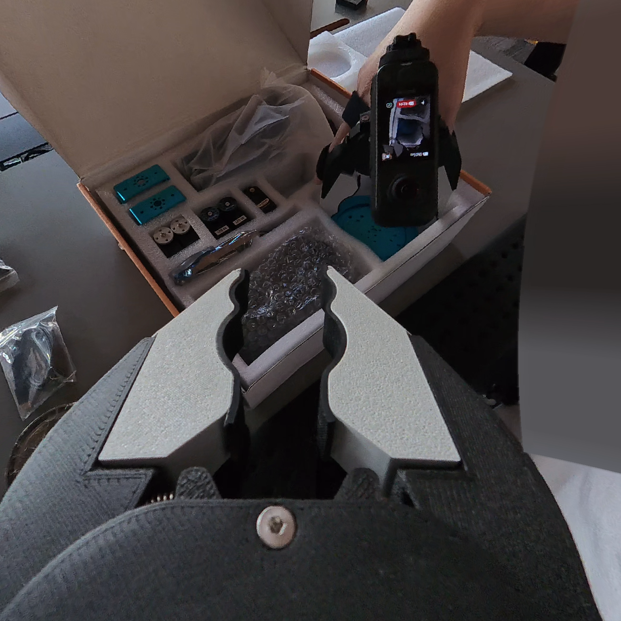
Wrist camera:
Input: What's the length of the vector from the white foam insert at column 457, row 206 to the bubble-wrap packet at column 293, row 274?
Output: 195 millimeters.
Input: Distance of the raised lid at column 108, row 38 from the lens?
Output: 341 millimeters.
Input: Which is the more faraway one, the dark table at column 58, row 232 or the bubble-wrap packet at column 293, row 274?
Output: The dark table.
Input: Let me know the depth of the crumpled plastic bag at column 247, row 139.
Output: 340 millimeters.
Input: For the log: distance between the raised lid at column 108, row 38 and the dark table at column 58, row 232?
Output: 231 millimeters.
